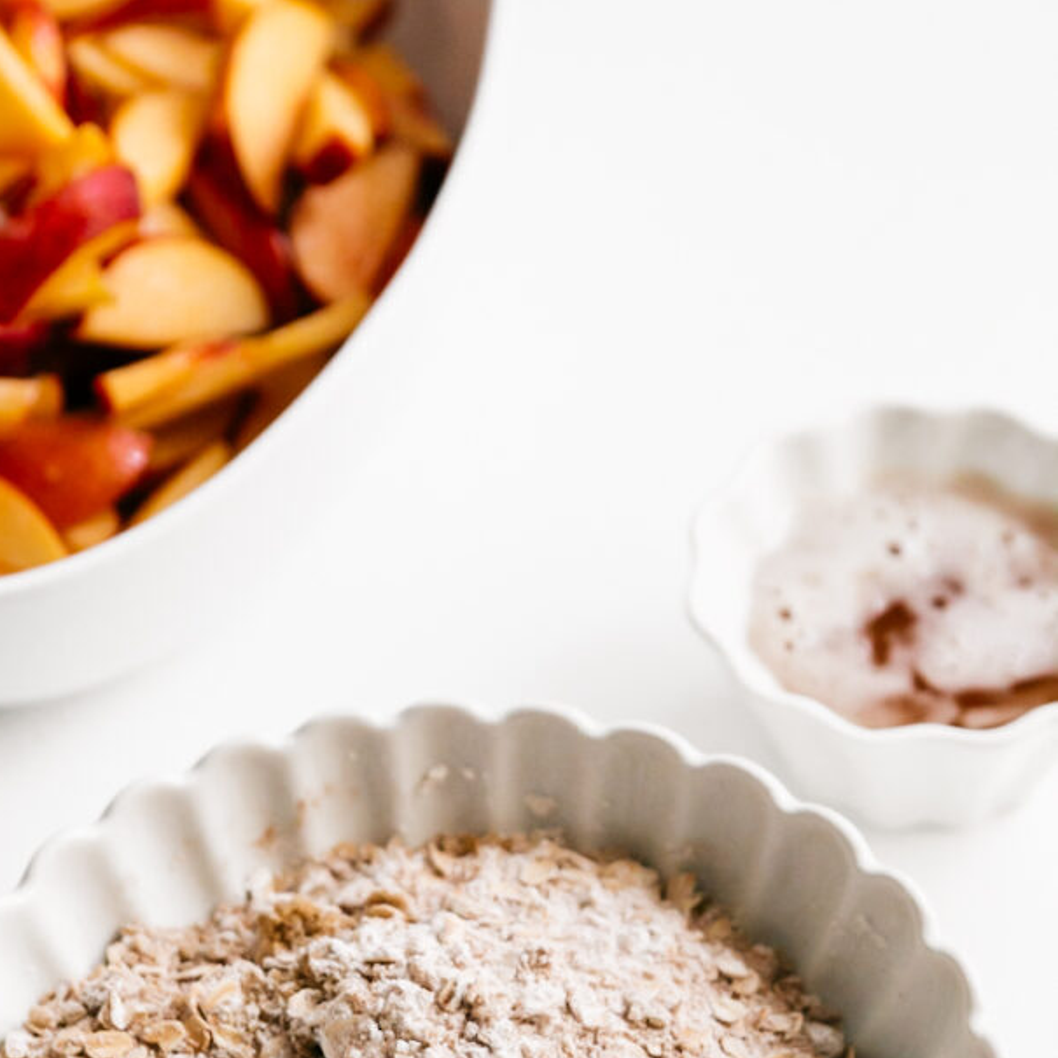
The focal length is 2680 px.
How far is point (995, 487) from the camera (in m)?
0.540
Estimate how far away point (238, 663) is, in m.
0.553
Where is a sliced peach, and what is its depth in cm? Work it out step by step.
Location: (221, 366)
Endpoints: (105, 404), (368, 308)
Apparent span = √((368 − 105)² + (404 − 308)²) = 280 px
Actual span ≈ 5.5 cm
Distance from the camera = focal length × actual span ÷ apparent span = 2680 × 5.5 ÷ 280 = 52.6 cm
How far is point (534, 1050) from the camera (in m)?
0.437
